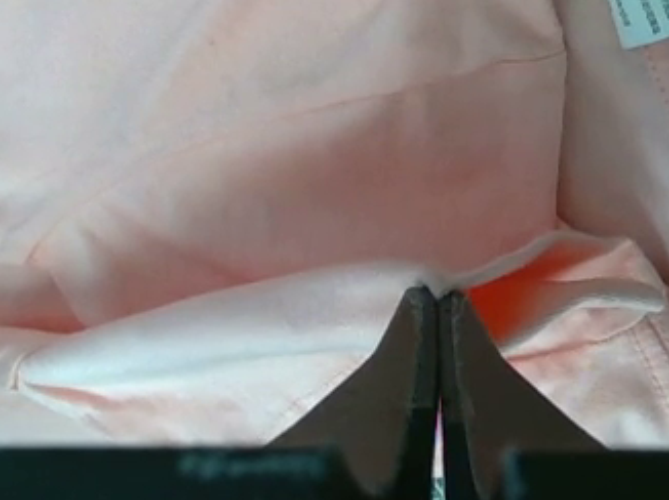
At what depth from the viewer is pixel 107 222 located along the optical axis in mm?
293

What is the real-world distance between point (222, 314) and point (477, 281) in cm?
9.4

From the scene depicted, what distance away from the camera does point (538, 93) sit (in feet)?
0.652

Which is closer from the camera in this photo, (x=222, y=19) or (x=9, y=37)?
(x=222, y=19)

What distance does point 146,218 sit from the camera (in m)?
0.284

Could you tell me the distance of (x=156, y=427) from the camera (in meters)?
0.320

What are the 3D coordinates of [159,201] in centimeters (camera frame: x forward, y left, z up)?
(27.8, 5.8, 1.6)

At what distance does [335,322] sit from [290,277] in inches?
0.95

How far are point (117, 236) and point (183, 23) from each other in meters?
0.092

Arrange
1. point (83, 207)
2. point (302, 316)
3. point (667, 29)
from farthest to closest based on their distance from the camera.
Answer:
1. point (83, 207)
2. point (302, 316)
3. point (667, 29)

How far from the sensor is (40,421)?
0.356 metres

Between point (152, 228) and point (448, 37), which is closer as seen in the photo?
point (448, 37)

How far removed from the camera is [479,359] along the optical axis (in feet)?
0.346

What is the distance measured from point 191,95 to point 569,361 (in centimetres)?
13.8

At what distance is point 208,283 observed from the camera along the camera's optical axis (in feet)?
0.942

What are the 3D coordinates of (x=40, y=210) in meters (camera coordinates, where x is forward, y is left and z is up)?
(0.304, 0.105, 0.015)

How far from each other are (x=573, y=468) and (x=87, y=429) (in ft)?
1.094

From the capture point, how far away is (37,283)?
330 mm

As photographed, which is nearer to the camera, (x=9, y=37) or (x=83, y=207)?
(x=9, y=37)

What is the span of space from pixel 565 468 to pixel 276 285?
22.3 cm

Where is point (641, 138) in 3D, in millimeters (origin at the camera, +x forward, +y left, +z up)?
(192, -76, 28)

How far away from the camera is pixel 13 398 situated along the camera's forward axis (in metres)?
0.351

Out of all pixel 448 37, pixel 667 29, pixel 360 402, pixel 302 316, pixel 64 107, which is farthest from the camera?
pixel 64 107
